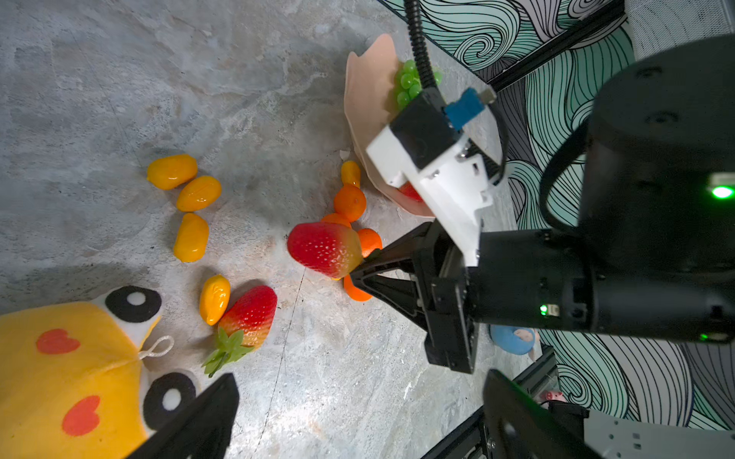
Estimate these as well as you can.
A robot reported the yellow plush as the more distant object compared with the strawberry near 243,327. Was that report accurate?
=> no
Which side edge of the image is the strawberry near 243,327 not nearer to than the yellow plush, left or right?
=> left
Suppose a radar at the camera lens pinged once. Would the echo off the yellow plush arrive after the echo off the strawberry near 243,327?
=> no
If the yellow plush were nudged slightly to the left from the camera's view, would the yellow plush and the strawberry near 243,327 end up further apart or closer together?
=> further apart
